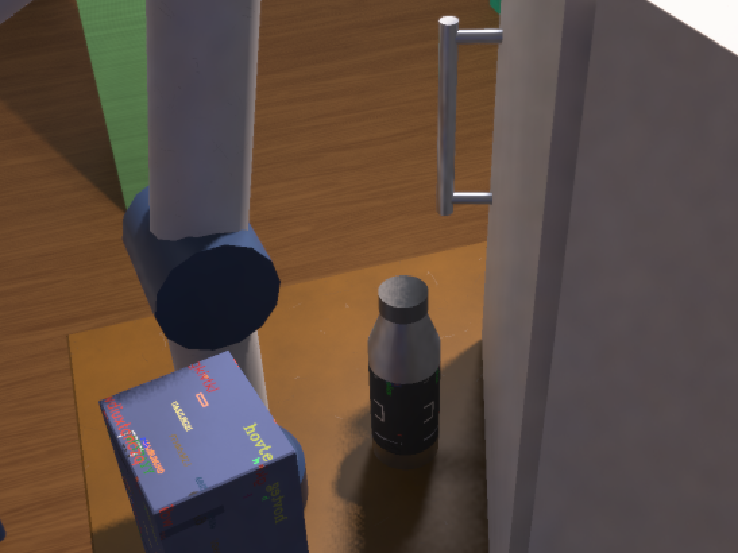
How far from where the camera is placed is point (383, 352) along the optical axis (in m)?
0.600

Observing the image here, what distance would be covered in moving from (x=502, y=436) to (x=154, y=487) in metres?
0.189

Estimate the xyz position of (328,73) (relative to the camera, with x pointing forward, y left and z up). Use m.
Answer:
(2.740, 0.112, 0.555)

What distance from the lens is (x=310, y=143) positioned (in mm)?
2464

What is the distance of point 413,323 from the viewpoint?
1.935ft

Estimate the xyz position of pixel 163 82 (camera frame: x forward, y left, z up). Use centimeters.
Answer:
(43.9, 9.1, 8.5)

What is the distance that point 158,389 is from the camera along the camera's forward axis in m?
0.435

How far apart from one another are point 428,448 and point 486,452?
0.039 m

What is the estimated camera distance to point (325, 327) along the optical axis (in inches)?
30.39

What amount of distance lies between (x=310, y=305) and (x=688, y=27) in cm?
56.8

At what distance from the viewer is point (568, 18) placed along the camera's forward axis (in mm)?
284

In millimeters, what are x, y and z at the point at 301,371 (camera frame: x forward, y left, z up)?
(735, 50, -71)

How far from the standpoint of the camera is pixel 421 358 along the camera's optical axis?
0.599 metres

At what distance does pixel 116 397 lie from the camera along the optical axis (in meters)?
0.432

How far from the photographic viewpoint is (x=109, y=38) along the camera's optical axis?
6.535ft

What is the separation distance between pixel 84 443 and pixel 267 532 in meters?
0.304
